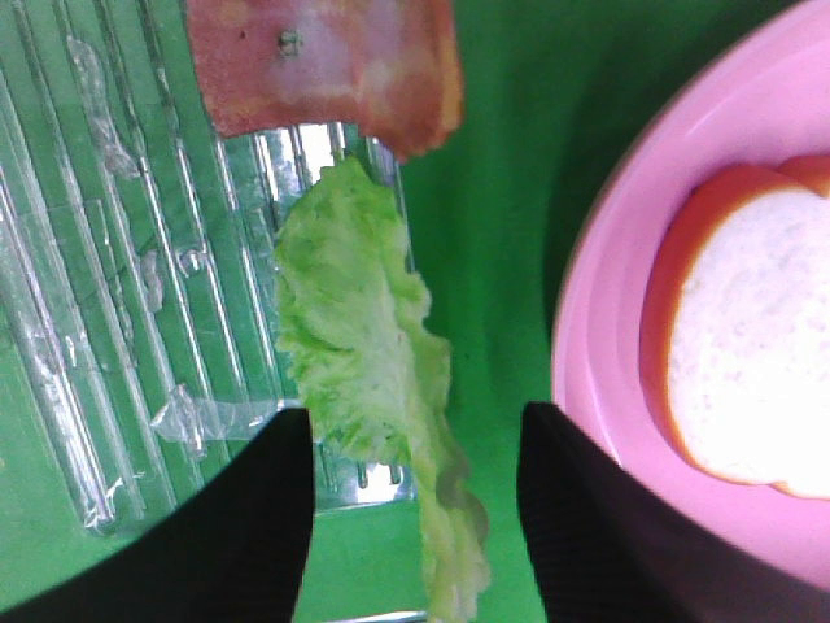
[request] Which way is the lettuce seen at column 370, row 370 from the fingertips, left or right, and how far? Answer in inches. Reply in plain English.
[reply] The lateral shift required before the jaws line up with the lettuce seen at column 370, row 370 is 0.5 in to the left.
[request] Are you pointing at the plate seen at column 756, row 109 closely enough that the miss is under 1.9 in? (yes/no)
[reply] no
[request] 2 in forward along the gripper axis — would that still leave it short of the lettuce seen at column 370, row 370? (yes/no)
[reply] yes
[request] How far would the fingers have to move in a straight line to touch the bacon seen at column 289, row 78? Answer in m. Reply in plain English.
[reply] Measured from the fingertips, the bacon seen at column 289, row 78 is 0.108 m away.
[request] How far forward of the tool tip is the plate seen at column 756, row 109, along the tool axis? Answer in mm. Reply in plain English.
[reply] Counting only the direction the gripper points, the plate seen at column 756, row 109 is ahead of the jaw tips by 75 mm.
